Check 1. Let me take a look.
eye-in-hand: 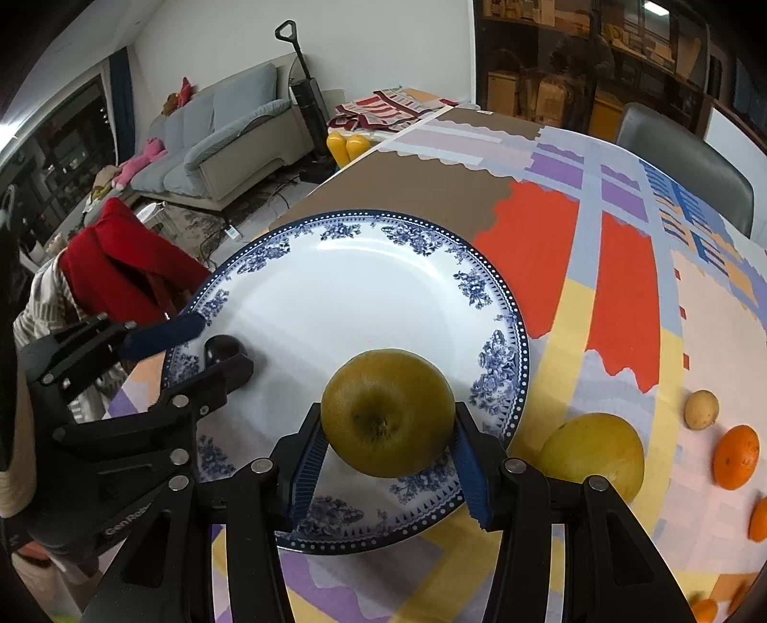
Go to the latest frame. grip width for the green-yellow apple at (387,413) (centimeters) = 5
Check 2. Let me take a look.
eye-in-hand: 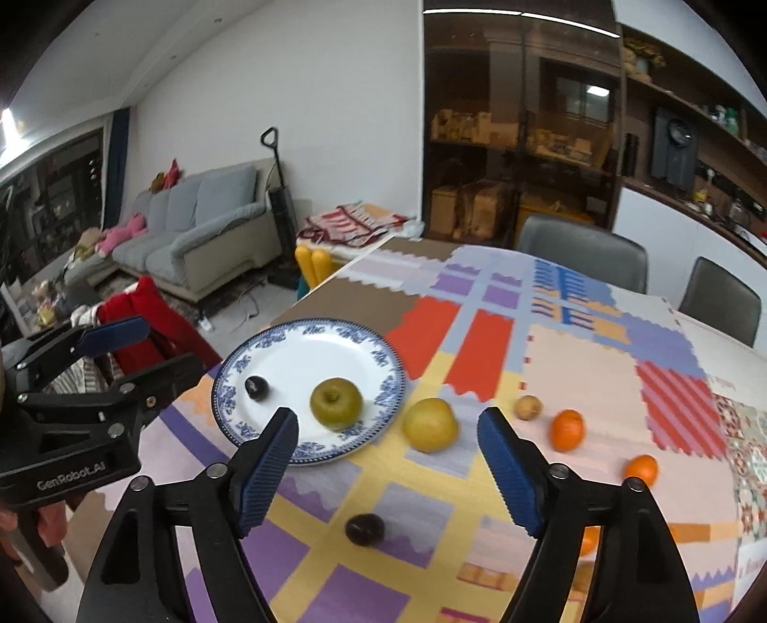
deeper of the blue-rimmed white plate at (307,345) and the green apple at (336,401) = blue-rimmed white plate
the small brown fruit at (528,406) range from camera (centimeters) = 26
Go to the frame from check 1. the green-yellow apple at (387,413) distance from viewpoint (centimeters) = 9
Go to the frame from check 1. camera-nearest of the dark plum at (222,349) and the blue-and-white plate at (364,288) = dark plum
